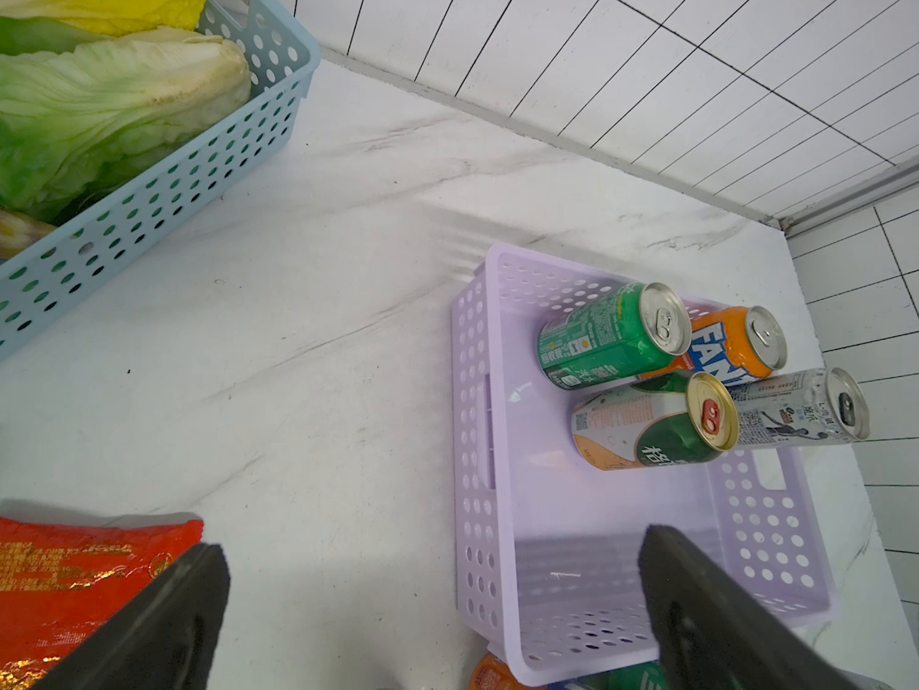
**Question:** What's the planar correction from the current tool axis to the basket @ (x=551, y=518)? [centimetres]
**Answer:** right 12.0 cm, down 21.0 cm

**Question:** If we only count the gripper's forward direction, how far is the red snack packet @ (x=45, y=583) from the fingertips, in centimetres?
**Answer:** about 6.5 cm

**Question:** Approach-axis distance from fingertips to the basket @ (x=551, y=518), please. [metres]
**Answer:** about 0.180 m

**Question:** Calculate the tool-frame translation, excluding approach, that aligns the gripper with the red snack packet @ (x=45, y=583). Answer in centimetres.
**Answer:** left 17.8 cm, down 11.1 cm

